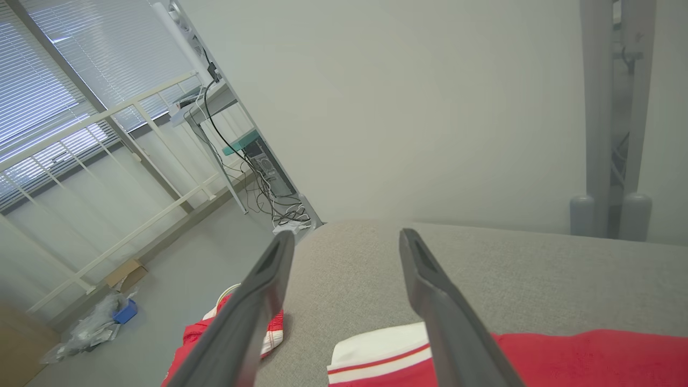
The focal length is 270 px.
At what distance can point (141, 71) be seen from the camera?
6.678 feet

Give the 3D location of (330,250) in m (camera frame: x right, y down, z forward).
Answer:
(-0.024, 0.064, 0.483)

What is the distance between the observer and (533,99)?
435 mm

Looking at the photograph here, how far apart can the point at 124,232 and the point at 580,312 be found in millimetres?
2765

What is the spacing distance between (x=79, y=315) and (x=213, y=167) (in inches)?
60.54

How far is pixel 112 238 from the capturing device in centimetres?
209.3

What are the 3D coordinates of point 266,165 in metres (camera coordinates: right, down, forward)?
(-0.529, -0.336, 1.816)

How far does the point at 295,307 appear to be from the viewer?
0.40m

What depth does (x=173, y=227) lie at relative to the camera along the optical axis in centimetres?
230.2

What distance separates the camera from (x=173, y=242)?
2.32 meters

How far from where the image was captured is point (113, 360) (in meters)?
1.29

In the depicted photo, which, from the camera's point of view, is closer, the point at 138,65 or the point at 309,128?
the point at 309,128

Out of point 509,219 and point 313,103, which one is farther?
point 313,103

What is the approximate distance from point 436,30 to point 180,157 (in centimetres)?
240.4

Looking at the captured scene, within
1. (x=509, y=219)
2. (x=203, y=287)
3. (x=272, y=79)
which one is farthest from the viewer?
(x=203, y=287)

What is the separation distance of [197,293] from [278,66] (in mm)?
1252

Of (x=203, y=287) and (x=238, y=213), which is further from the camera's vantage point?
(x=238, y=213)

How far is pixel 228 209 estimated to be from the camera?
2323 millimetres

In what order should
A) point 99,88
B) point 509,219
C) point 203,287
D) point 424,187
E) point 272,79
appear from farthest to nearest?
point 99,88, point 203,287, point 272,79, point 424,187, point 509,219

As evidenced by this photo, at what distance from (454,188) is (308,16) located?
0.53 metres

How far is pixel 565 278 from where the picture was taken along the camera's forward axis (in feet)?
0.83

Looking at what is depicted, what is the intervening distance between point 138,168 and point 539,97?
2.63 meters

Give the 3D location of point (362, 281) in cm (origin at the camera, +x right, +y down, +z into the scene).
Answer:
(2.6, 9.4, 37.2)
